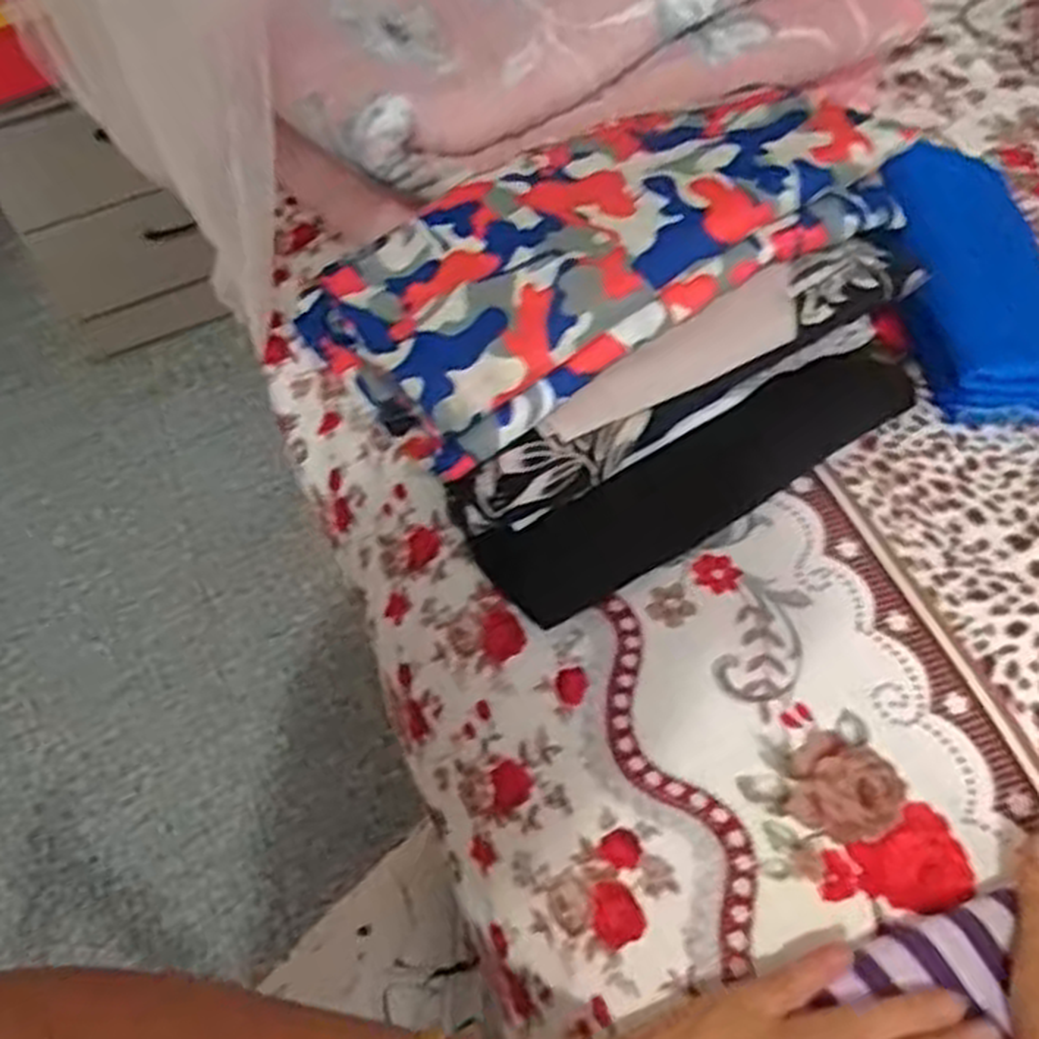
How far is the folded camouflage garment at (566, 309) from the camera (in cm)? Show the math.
Endpoints: (384, 426), (904, 132)
Physical span ≈ 31.0 cm
Span in pixels = √((904 - 384)² + (426 - 132)²) = 597 px
Focal length ≈ 960 px
Distance from the camera = focal length · physical span / span in pixels = 960 · 31.0 / 597 = 49.8 cm
